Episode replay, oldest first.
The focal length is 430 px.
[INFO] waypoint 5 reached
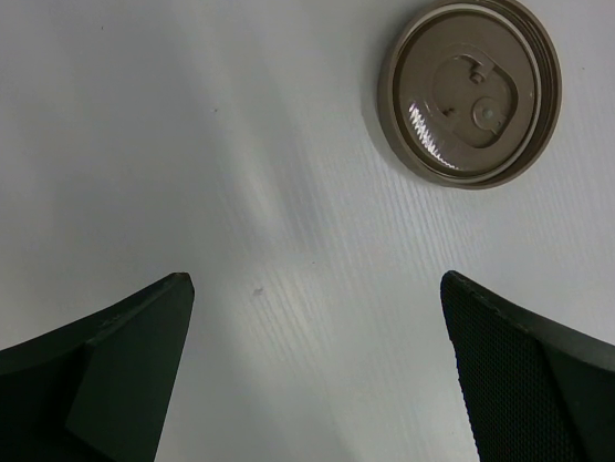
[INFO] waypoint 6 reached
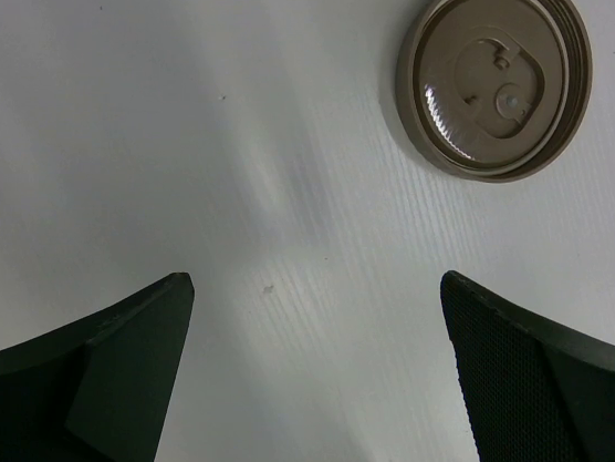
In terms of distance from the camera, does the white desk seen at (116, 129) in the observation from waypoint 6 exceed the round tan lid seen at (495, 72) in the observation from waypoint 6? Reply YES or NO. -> NO
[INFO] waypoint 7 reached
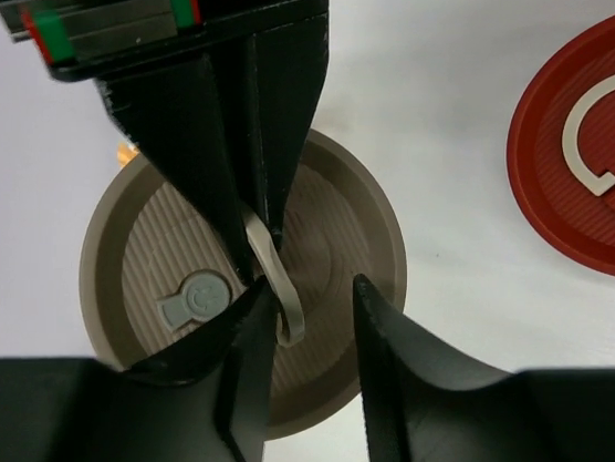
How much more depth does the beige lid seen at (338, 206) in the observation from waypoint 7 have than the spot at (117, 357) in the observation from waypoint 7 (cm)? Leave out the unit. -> 2.3
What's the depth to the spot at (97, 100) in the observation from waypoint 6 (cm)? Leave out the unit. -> 21.2
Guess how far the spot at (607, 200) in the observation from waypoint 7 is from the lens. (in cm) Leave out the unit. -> 18.9
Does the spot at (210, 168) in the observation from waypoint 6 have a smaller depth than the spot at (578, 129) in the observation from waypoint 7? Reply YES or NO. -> NO
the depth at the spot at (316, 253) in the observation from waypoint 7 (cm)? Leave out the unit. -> 16.1
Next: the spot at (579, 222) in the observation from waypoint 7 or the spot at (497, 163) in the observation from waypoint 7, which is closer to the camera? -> spot at (579, 222) in the observation from waypoint 7
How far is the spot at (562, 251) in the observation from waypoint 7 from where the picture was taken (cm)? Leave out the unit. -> 20.2
